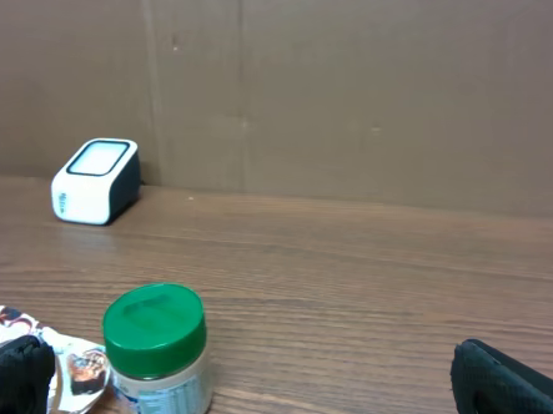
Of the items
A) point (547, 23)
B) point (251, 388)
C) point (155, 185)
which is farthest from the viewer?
point (155, 185)

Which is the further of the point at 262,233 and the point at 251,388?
the point at 262,233

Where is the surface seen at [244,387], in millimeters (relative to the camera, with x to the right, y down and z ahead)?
(-25, 139, 310)

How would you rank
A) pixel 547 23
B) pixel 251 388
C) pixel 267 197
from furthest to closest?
pixel 267 197 > pixel 547 23 > pixel 251 388

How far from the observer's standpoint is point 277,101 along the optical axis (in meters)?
0.590

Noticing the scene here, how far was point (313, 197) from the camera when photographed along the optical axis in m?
0.636

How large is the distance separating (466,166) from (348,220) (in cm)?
18.1

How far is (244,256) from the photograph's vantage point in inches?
18.94

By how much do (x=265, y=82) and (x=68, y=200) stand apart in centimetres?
32.0

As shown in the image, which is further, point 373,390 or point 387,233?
point 387,233

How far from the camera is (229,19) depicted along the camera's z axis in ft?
1.826

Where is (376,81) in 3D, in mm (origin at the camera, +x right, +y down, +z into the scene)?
(134, -170, 554)

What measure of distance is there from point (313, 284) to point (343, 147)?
0.804ft

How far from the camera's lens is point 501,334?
1.203 feet

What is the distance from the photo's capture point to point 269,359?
1.101ft

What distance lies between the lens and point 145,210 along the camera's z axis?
594mm

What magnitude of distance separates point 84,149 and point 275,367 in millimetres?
443

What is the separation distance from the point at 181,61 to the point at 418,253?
42.4cm

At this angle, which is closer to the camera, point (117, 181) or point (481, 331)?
point (481, 331)

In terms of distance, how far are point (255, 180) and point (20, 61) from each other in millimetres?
432

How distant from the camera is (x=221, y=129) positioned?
623 millimetres

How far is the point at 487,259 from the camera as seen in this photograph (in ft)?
1.568

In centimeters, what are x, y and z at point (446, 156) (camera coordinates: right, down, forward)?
(23.7, -7.1, 57.6)
